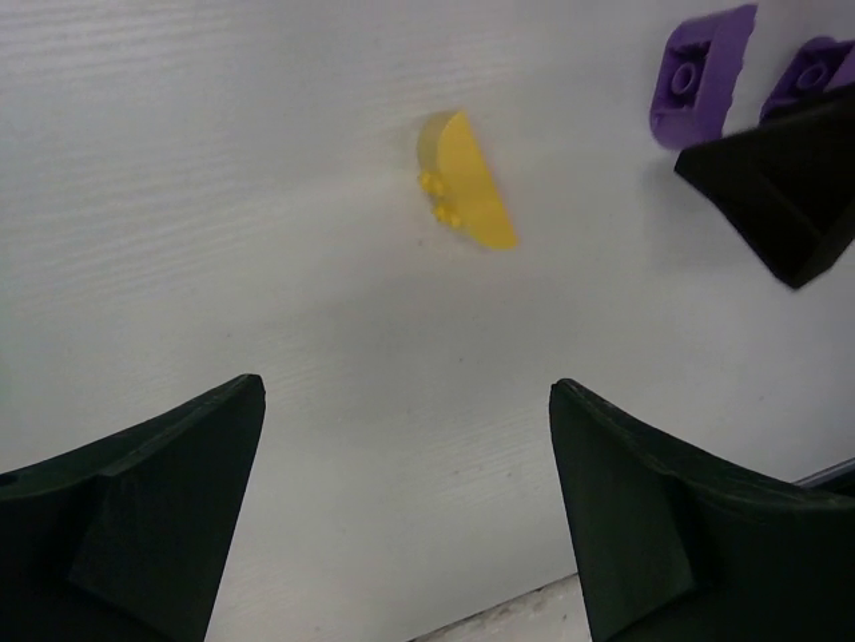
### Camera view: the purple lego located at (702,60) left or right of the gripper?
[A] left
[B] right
B

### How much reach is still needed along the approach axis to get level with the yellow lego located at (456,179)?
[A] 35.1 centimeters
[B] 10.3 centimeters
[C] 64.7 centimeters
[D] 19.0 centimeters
B

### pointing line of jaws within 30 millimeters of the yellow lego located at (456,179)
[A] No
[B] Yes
B

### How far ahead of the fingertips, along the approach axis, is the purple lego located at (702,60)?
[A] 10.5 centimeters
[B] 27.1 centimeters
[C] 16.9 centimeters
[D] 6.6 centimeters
C

